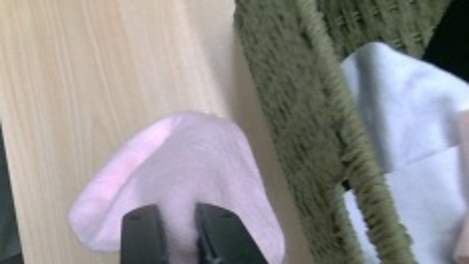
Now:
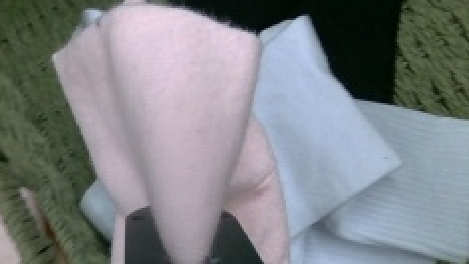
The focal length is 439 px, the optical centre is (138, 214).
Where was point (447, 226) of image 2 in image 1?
out of view
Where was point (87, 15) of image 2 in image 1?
[376, 46]
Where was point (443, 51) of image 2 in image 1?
out of view
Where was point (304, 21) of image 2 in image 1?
out of view
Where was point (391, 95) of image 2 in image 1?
out of view
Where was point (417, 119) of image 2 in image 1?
out of view
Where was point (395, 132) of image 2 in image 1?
out of view
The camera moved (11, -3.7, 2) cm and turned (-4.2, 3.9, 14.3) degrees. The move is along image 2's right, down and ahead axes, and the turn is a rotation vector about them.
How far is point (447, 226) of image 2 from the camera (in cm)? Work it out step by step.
Same point in image 1: out of view, so can't triangulate
Depth by eye ≈ 20.0 cm
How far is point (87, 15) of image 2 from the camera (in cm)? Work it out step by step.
Same point in image 1: (376, 46)
Lens distortion: small
With the camera's turn undone = (376, 46) rotated by (4.2, -3.9, -14.3) degrees = (294, -37)
Parallax in x = 294 - 87 = 207 px
Pixels from centre = 294 - 138 = 156 px
Depth = (focal length × move right - pixels from centre × move ahead) / parallax = (439 × 11 - 156 × 2) / 207 = (4829 - 312) / 207 = 4517 / 207 = 21.8 cm
